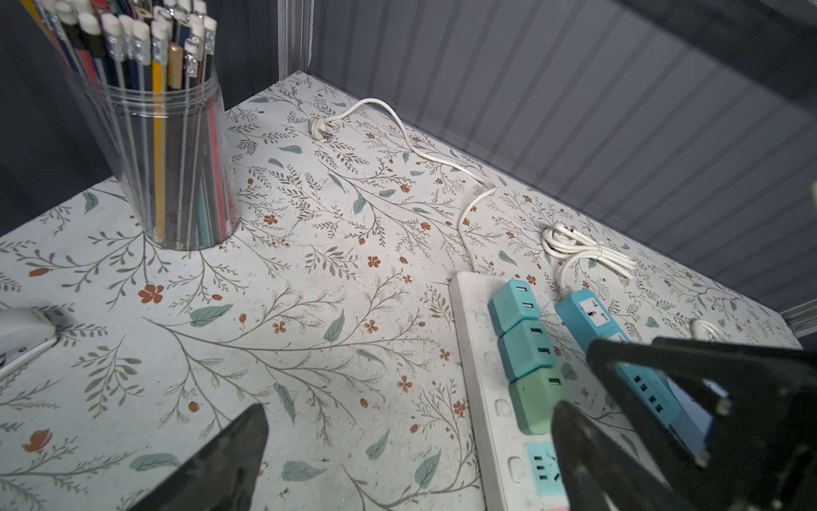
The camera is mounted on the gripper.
How far laterally do the gripper fingers have to travel to be aligned with the white power strip at [509, 485]? -> Right: 8.1 centimetres
In the direction the gripper is pointing, how far off is the white power strip at [509, 485]? -> Approximately 6.4 centimetres
